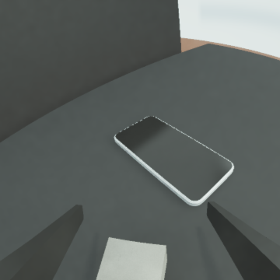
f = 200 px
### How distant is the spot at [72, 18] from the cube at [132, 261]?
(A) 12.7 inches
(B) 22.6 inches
B

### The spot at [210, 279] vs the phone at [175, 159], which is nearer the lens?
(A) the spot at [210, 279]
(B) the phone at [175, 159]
A

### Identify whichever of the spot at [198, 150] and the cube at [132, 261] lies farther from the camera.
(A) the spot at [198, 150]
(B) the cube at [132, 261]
A

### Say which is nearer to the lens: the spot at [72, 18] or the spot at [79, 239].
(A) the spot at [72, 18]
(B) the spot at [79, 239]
B

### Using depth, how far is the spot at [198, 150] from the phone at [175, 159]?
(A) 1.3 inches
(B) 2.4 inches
A

